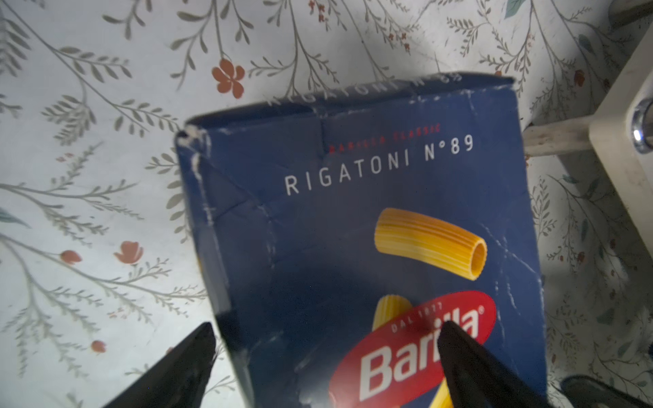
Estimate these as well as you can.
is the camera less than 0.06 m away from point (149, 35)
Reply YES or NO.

NO

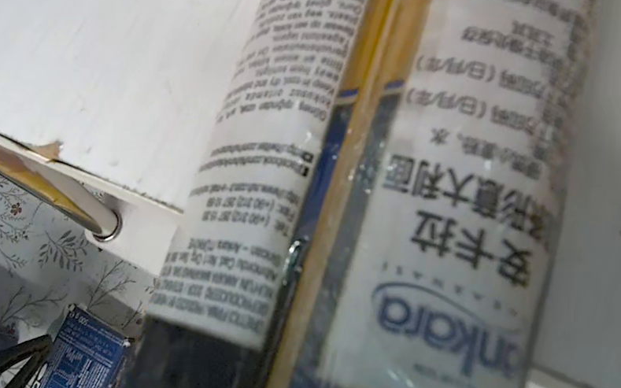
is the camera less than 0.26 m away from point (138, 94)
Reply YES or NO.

YES

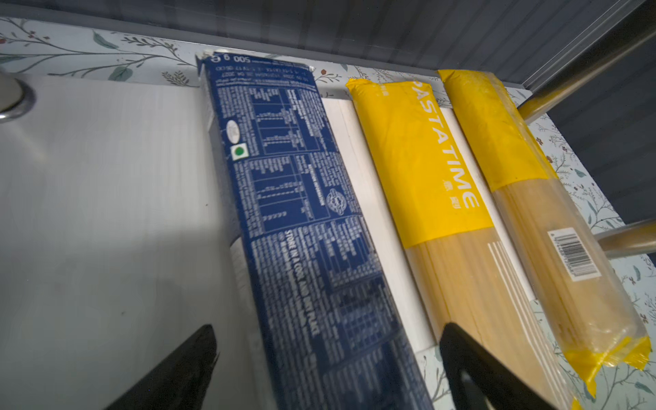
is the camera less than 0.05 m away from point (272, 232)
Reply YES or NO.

NO

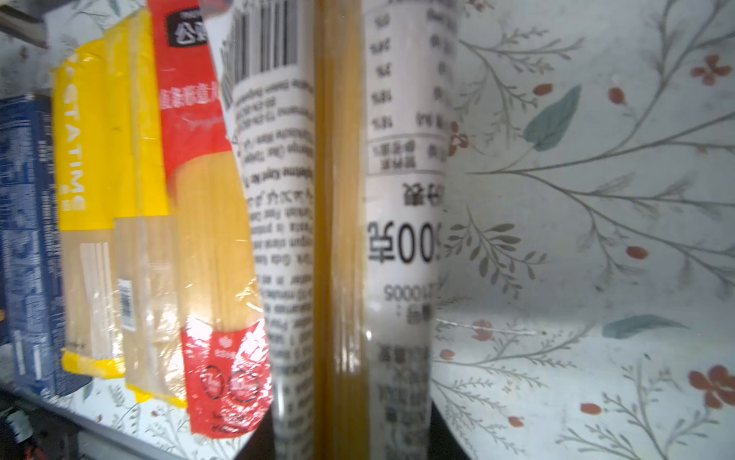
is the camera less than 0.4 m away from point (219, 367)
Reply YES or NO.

YES

